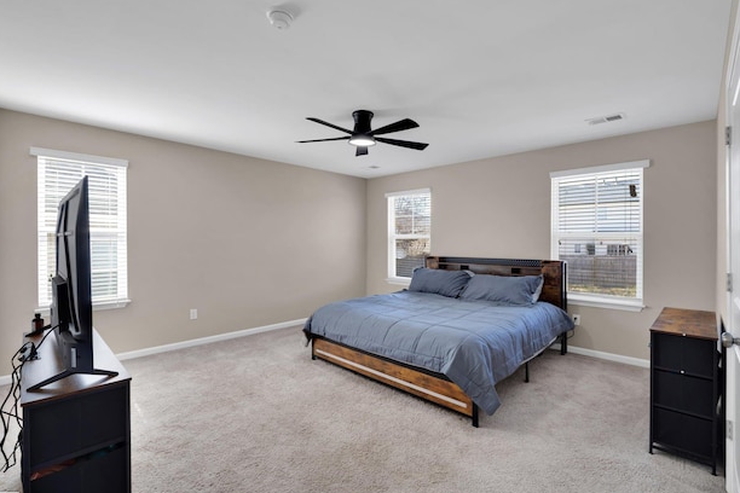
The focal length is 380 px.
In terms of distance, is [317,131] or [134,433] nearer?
[134,433]

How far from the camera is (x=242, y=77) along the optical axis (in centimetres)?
266

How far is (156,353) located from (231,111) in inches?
111

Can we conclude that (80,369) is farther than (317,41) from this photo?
No

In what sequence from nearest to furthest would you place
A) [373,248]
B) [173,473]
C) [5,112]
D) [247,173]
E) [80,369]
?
[80,369]
[173,473]
[5,112]
[247,173]
[373,248]

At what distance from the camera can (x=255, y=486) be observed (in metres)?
2.05

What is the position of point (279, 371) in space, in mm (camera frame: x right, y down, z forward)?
(-891, 1239, 3734)

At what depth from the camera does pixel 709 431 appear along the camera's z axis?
212 centimetres

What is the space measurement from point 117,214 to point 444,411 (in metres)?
3.79

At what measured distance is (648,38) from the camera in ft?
6.93

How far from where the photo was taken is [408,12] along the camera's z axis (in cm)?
190

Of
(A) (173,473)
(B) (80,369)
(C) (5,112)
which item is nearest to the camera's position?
(B) (80,369)

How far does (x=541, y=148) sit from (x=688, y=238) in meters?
1.77

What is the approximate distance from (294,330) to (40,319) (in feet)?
10.2

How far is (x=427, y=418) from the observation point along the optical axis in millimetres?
2794

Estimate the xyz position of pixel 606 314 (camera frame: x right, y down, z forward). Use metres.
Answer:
(2.60, 0.75, 4.14)

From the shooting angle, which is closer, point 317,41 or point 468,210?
point 317,41

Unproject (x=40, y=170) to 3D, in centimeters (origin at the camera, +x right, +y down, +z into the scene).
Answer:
(-308, -71, 353)

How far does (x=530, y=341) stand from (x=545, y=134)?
218cm

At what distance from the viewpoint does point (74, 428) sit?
1485 mm

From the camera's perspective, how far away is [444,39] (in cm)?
213

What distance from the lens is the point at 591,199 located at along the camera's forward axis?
427 centimetres

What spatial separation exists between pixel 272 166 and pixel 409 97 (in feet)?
9.55
